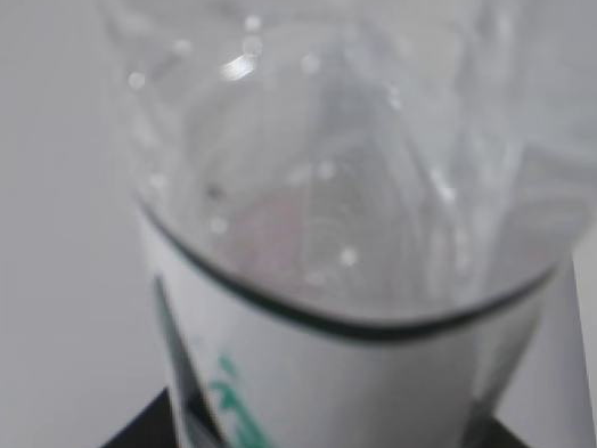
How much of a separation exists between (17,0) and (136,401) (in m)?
0.28

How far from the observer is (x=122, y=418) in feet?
1.08

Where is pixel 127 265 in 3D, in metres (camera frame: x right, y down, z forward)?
(-0.107, 0.026, 0.351)

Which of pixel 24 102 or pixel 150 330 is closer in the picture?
pixel 150 330

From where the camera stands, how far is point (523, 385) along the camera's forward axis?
340 mm

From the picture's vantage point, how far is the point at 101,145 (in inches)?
14.54

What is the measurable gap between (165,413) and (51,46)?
1.197 ft

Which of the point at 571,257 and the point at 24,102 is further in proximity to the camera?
the point at 24,102

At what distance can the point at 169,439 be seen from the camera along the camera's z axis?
3.24 inches

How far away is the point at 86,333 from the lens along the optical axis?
340 millimetres

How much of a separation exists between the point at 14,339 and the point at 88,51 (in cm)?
19.1

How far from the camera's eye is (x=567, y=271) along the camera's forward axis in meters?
0.35

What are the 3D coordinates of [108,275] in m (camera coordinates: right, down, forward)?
(-0.117, 0.032, 0.349)

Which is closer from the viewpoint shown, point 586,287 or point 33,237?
point 586,287

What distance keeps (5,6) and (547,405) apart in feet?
1.44

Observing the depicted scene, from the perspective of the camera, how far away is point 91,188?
0.36 metres

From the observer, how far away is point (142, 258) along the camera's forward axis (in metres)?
0.35

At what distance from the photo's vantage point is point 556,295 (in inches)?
13.93

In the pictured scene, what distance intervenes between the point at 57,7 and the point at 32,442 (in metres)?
0.28

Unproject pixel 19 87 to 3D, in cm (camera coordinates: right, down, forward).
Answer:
(-18.4, -9.1, 37.8)
